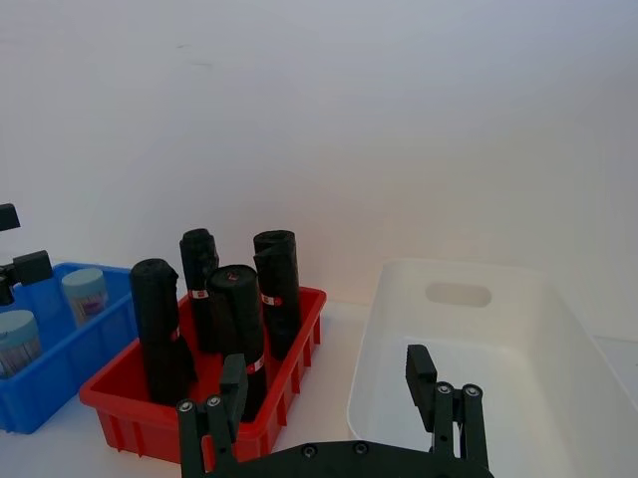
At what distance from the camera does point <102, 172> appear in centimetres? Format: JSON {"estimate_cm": 66.6}
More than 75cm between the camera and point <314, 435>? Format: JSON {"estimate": false}
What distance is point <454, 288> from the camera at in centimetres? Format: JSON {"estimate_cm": 49.9}
